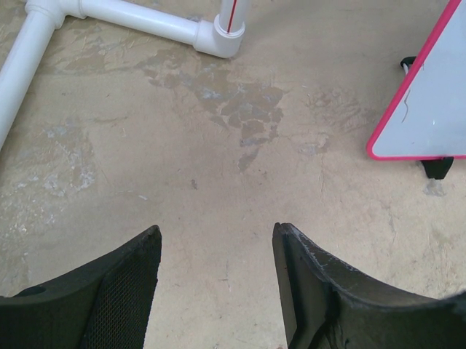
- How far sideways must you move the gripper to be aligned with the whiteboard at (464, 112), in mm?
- right 243mm
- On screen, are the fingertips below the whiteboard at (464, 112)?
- yes
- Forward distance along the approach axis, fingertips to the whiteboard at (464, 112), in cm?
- 18.3cm
